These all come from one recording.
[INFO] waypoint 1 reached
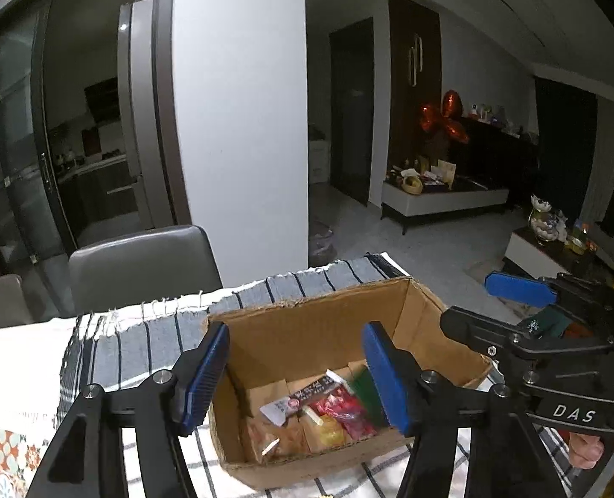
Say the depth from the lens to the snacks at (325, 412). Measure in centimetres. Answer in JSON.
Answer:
{"answer_cm": 26.5}
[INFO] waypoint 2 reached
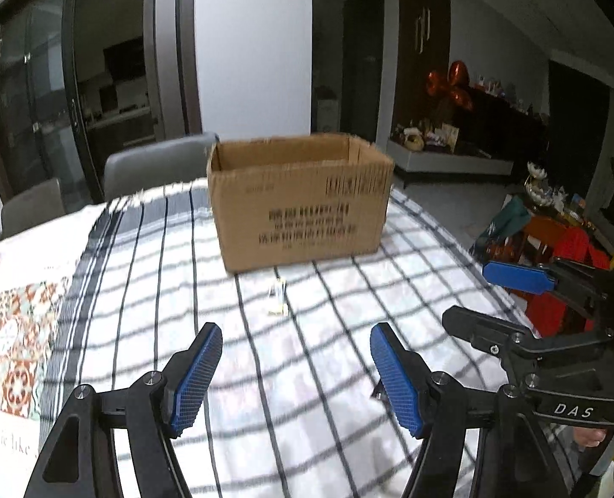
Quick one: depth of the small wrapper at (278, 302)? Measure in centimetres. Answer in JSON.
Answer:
{"answer_cm": 32.0}
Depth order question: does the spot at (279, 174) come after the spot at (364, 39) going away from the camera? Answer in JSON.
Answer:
{"answer": false}
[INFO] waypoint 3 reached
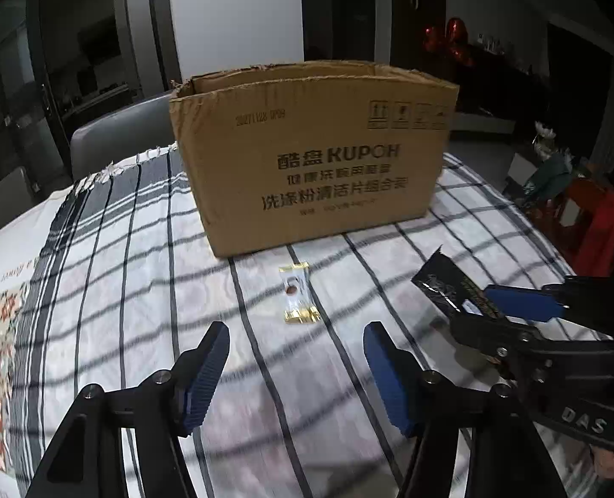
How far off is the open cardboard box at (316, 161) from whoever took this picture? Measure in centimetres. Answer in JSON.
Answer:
{"answer_cm": 19.3}
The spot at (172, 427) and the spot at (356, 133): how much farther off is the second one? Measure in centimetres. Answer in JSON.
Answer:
{"answer_cm": 13.0}
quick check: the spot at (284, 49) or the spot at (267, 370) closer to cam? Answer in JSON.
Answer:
{"answer": "spot at (267, 370)"}
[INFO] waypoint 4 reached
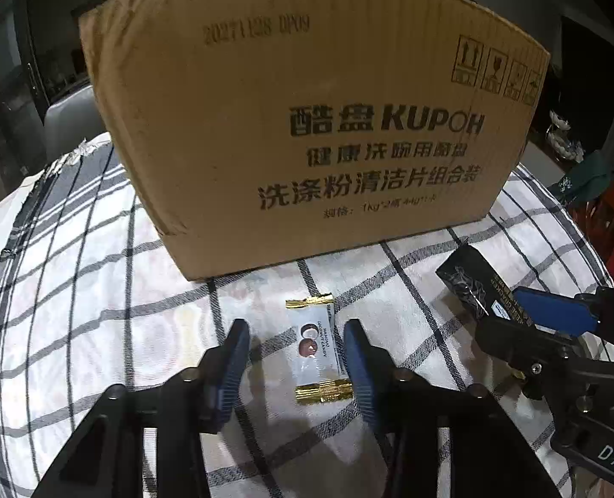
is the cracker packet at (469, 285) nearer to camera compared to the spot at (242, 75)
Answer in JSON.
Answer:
{"answer": false}
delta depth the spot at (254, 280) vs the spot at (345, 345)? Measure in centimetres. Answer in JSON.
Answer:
{"answer_cm": 4.1}
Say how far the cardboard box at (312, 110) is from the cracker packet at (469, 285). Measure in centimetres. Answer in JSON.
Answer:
{"answer_cm": 10.4}
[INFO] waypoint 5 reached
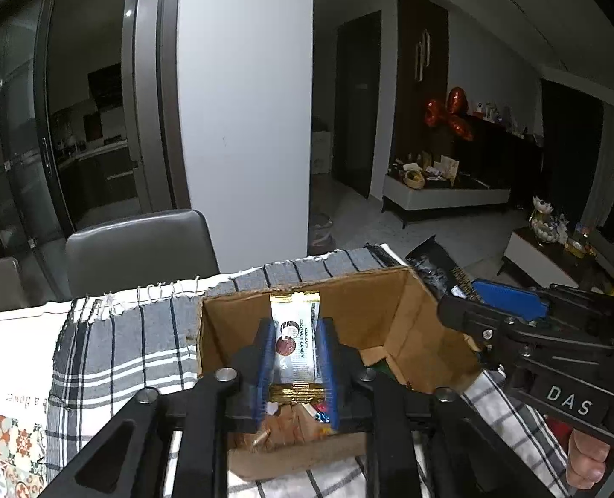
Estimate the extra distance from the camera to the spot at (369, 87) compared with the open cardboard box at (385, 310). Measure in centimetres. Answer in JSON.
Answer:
{"answer_cm": 197.6}
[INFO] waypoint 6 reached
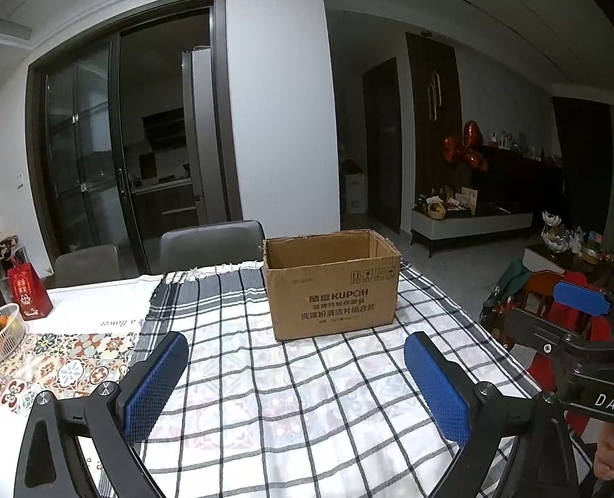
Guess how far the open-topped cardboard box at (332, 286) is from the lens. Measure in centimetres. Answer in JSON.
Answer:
{"answer_cm": 43.3}
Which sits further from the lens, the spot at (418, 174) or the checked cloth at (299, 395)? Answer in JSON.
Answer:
{"answer": "spot at (418, 174)"}
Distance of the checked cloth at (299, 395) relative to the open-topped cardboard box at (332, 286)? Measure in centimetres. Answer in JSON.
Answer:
{"answer_cm": 18.6}
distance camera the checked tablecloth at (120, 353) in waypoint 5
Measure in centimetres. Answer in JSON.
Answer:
{"answer_cm": 31.5}
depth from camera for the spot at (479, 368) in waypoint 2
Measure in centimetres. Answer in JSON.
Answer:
{"answer_cm": 24.4}
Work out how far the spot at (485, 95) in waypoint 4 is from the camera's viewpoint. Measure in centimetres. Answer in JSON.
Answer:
{"answer_cm": 9.2}
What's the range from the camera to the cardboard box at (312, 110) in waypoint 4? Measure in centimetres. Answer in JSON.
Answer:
{"answer_cm": 8.7}
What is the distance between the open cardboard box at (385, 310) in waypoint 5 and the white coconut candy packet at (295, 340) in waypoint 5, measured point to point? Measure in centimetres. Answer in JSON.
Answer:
{"answer_cm": 22.1}
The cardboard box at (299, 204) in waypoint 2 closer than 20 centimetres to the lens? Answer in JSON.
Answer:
{"answer": false}
